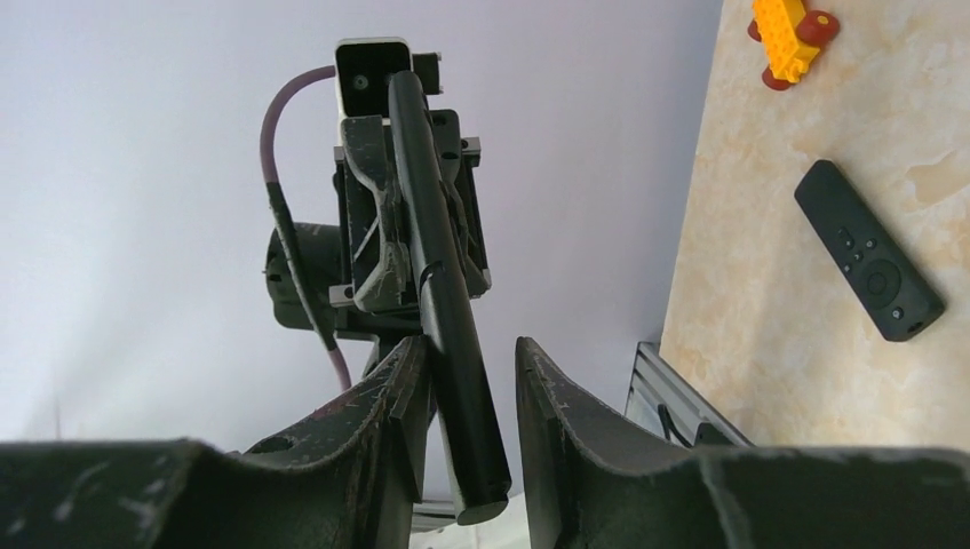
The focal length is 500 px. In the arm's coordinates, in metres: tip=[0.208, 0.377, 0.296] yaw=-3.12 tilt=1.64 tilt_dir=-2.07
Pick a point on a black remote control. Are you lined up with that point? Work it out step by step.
Black remote control: pixel (897, 296)
Spot straight below the gripper: right of the image
Offset right in the image: about -0.006 m
Offset up in the image: about 0.147 m
Image right, in the arm's axes = (cos(yaw), sin(yaw)) = (cos(-3.12), sin(-3.12)) = (-1.000, -0.022)
Image up, in the arm's axes = (-sin(yaw), cos(yaw)) = (0.022, -1.000)
Move = offset right * image right + offset up * image up = -0.006 * (-1.000, -0.022) + 0.147 * (0.022, -1.000) = (0.009, -0.147) m
Target = tip + move = (0.208, 0.377) + (0.009, -0.147) = (0.217, 0.230) m
Length of the move = sqrt(0.009^2 + (-0.147)^2) = 0.147 m
Lined up (within 0.02 m)? 0.147 >= 0.02, so no
